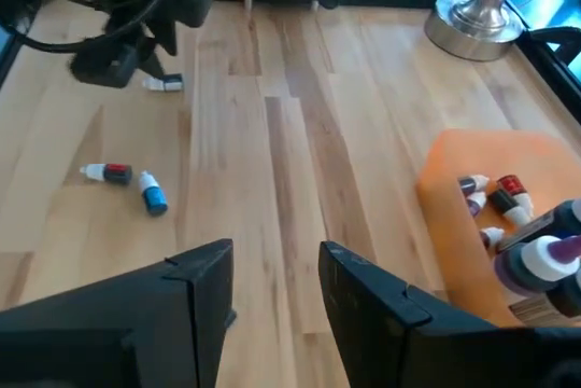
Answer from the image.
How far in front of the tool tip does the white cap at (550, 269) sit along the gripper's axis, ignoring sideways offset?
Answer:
About 4.0 inches along the axis.
